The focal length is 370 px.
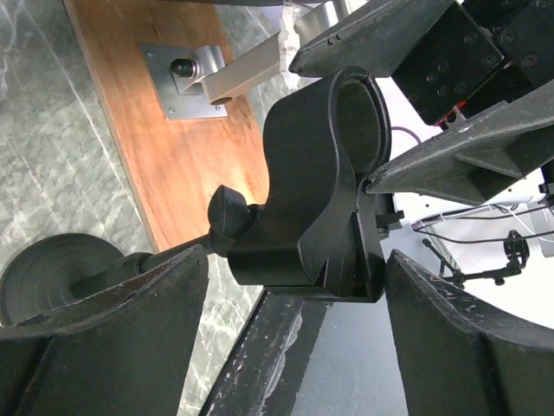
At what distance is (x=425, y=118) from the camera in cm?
19.8

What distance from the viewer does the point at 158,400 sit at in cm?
10.5

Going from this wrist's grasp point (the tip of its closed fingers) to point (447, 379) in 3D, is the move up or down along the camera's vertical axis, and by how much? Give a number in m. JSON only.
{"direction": "down", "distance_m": 0.019}

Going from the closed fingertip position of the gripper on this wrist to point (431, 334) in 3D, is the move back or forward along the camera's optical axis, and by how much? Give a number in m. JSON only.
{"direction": "back", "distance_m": 0.061}

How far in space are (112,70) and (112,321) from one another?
0.427 metres

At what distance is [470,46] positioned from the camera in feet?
0.567

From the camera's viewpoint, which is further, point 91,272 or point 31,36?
point 31,36

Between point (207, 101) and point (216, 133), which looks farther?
point (216, 133)

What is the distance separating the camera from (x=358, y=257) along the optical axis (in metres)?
0.141

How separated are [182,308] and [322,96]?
9.1 cm

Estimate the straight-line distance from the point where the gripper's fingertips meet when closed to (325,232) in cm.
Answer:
2.7

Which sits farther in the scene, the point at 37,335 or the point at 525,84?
the point at 525,84

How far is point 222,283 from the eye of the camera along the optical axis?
0.479m

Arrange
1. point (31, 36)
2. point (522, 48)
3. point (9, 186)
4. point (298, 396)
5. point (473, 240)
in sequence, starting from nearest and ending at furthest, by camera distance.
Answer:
point (522, 48)
point (9, 186)
point (31, 36)
point (298, 396)
point (473, 240)

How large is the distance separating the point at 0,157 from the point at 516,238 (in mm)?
952

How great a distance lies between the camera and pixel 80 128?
1.341 feet

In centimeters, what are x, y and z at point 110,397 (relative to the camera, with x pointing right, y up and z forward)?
(-3.4, -3.9, 8.0)

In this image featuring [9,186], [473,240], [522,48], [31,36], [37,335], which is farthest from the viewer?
[473,240]

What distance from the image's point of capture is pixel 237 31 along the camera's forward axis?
62.5 cm

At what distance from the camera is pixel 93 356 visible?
0.074m

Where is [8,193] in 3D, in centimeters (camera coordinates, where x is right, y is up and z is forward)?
(-23.6, 1.3, 35.0)

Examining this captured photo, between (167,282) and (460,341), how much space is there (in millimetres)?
78

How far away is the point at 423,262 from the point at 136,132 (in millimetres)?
728

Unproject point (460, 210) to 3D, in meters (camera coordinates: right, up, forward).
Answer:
(0.422, -0.005, 0.824)

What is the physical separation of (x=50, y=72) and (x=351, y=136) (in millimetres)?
373

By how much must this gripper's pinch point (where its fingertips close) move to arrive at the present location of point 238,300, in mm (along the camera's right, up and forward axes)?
(-56, -101, 340)

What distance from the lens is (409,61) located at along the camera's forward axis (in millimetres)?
197
